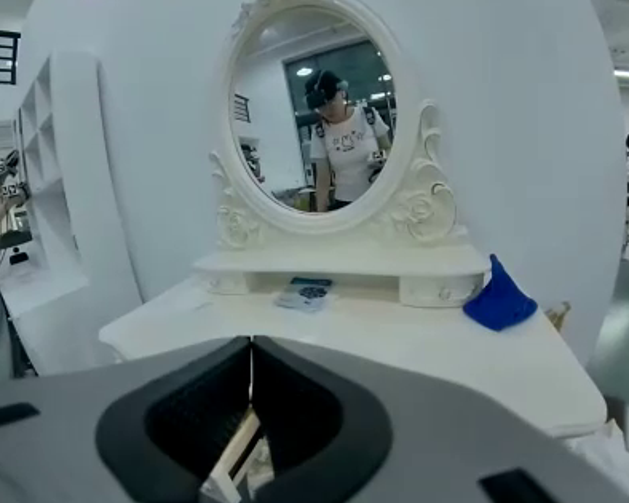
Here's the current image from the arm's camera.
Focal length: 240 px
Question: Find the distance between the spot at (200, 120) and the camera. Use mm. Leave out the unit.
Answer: 647

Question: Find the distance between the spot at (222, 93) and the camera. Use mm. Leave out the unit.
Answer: 575

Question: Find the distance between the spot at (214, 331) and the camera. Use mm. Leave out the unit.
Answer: 508

